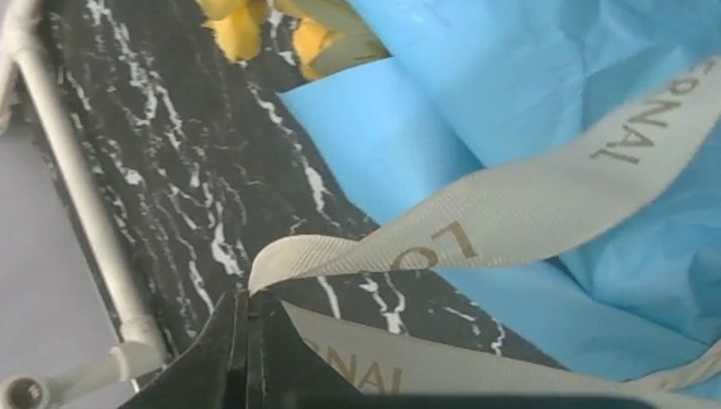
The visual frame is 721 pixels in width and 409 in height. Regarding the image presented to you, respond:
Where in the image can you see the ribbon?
(582, 164)

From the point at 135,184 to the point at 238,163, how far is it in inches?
6.30

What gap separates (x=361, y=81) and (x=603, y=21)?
81mm

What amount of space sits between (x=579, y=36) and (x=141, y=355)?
0.482m

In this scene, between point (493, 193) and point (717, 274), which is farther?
point (717, 274)

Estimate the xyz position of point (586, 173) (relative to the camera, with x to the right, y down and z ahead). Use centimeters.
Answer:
(5.4, -0.7, 17.0)

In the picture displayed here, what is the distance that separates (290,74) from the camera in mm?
401

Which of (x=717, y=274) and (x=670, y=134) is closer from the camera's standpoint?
(x=670, y=134)

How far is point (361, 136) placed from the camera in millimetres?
250

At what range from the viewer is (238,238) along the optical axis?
47.6cm

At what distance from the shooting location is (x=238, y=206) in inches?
18.40

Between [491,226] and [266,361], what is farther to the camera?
[491,226]

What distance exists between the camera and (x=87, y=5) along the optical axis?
1.836 feet

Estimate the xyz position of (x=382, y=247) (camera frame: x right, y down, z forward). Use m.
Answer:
(0.004, 0.010, 0.146)

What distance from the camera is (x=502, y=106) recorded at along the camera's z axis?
0.210m

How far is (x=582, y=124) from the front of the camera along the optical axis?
20.6cm

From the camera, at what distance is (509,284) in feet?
0.773

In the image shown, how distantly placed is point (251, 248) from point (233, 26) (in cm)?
20.0
